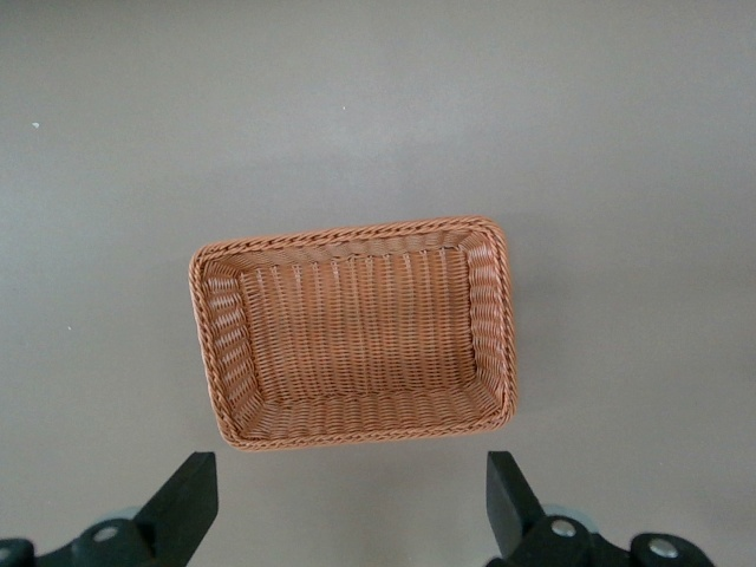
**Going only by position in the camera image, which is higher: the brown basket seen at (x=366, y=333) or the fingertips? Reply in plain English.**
In the camera image, the brown basket seen at (x=366, y=333) appears higher than the fingertips.

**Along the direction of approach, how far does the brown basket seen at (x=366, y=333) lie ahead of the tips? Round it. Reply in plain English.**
Approx. 15 in.

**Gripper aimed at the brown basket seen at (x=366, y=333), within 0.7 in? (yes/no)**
No.

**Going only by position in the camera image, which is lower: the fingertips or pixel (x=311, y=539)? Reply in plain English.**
In the camera image, pixel (x=311, y=539) appears lower than the fingertips.

